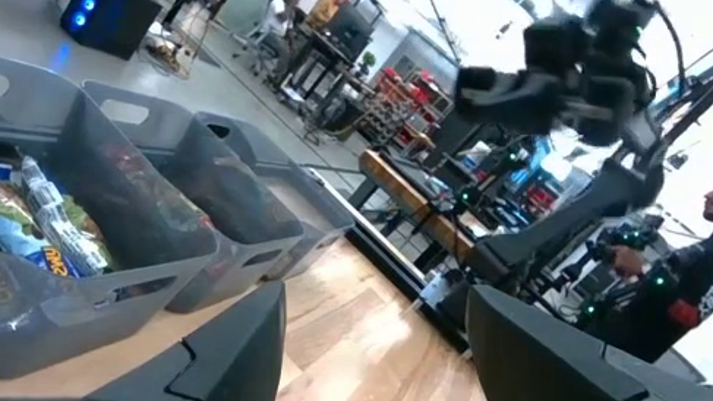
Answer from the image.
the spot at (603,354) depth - 7.0 centimeters
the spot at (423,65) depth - 445.9 centimeters
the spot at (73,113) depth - 37.2 centimeters
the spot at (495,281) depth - 73.0 centimeters
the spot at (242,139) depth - 62.5 centimeters
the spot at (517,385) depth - 8.1 centimeters
